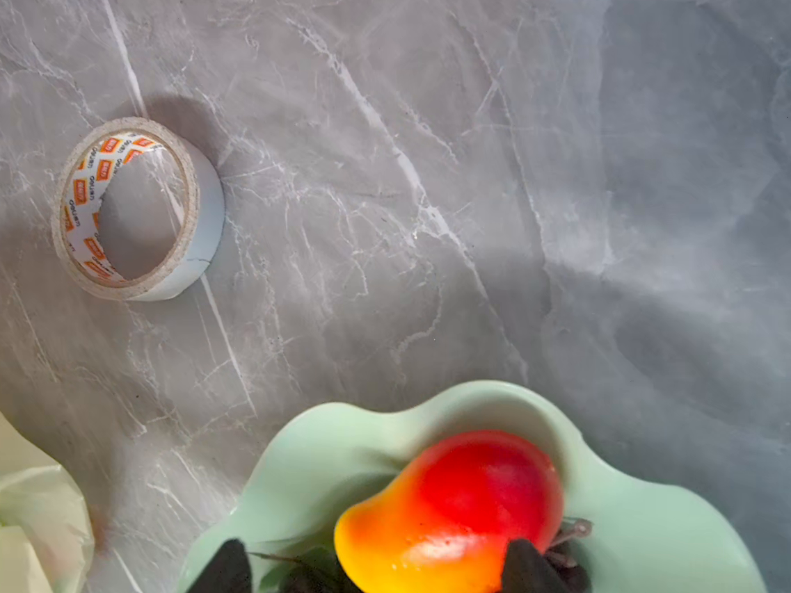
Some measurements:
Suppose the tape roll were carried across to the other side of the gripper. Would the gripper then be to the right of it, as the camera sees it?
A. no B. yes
A
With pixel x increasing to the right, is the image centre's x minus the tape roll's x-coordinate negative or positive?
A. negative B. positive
B
